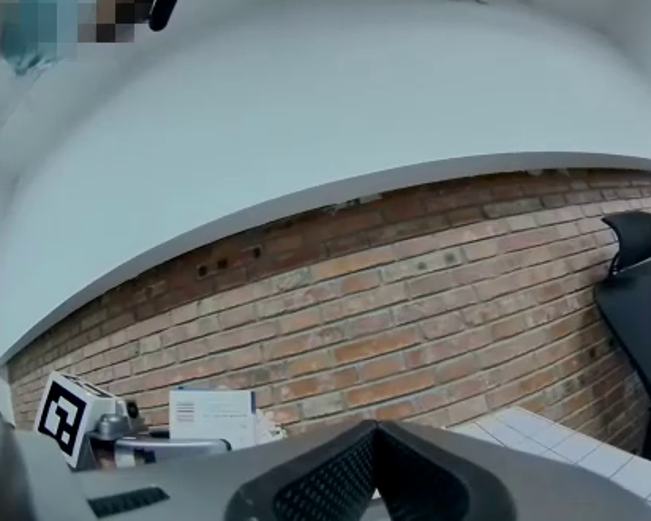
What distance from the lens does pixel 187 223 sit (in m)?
0.656

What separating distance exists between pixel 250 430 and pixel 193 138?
89.7cm

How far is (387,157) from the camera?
1.959 feet

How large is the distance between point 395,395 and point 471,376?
0.695 feet

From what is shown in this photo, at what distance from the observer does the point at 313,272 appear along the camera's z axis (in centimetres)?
68.1

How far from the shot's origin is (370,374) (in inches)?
21.86

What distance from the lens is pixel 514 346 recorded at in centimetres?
49.3

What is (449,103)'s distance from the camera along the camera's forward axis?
2.093 ft

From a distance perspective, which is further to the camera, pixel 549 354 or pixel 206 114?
pixel 206 114

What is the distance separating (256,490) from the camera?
0.041 metres

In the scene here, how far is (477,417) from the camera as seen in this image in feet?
1.484

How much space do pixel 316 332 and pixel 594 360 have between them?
34.66 inches

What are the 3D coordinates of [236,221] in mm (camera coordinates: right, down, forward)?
(-246, -109, 669)

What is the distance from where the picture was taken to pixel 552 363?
44.6 centimetres

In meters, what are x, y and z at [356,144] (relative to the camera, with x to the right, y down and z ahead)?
(0.073, -0.314, 0.629)

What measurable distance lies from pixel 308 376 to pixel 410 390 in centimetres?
27.1

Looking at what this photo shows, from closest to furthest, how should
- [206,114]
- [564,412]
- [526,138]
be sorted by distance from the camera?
1. [564,412]
2. [526,138]
3. [206,114]

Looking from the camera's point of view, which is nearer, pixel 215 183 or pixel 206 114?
pixel 215 183

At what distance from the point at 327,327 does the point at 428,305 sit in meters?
0.279

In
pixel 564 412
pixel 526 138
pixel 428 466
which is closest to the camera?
pixel 428 466

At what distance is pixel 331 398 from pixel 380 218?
524 mm

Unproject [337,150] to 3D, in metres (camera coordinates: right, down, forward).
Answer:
(0.025, -0.293, 0.632)

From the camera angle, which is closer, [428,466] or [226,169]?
[428,466]
